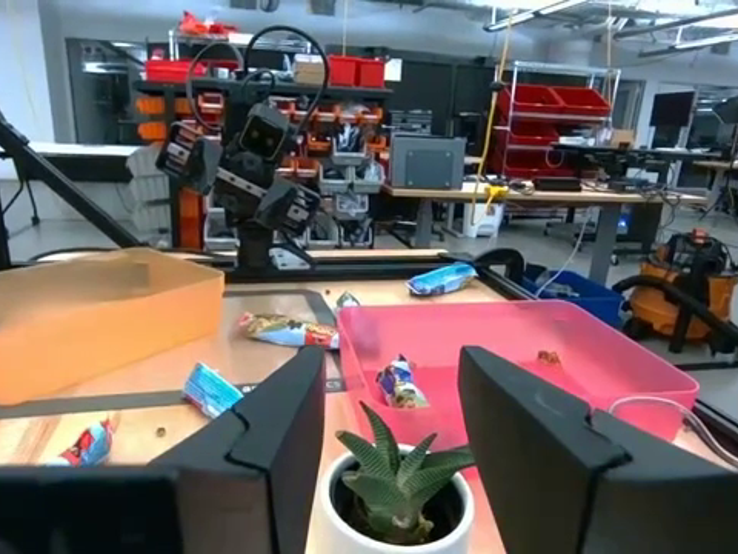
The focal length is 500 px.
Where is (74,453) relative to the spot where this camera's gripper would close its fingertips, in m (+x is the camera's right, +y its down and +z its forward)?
(-0.199, 0.097, 0.206)

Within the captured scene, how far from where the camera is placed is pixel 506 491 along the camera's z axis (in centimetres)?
8.3

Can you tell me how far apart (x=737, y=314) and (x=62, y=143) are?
5.52m

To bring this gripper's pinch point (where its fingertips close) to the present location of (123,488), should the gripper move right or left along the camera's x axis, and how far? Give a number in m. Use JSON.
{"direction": "left", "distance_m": 0.022}

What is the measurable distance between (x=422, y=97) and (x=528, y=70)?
43.23 inches

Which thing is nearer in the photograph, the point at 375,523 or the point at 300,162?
the point at 375,523

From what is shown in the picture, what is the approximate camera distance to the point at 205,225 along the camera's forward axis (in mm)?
2310

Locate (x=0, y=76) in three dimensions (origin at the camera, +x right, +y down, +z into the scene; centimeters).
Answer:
(-320.8, -174.7, 413.9)

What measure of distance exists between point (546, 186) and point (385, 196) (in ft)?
3.02

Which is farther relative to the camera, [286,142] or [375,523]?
[286,142]

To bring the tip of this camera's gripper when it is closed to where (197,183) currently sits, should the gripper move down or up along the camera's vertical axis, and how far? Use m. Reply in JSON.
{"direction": "up", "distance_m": 0.119}

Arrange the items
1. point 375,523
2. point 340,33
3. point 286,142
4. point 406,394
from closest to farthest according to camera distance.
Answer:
1. point 375,523
2. point 406,394
3. point 286,142
4. point 340,33

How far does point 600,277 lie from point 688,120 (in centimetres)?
139.6

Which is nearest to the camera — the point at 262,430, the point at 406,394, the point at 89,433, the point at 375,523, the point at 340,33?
the point at 262,430

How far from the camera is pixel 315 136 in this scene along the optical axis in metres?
2.33

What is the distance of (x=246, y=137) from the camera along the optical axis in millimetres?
557

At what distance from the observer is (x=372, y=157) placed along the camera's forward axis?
2.37 m

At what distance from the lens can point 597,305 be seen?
9.317ft

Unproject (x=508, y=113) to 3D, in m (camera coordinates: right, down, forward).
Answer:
(1.274, -1.506, 4.641)

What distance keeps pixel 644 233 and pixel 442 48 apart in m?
2.55

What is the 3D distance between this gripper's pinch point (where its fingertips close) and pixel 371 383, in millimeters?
383

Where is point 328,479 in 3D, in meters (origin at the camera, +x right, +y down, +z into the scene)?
(-0.021, 0.101, 0.247)

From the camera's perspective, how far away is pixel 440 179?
243.2cm

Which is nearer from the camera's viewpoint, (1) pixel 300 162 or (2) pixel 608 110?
(1) pixel 300 162

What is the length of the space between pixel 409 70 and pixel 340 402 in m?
4.61

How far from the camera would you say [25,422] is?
0.39 m

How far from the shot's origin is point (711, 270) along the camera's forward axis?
2606mm
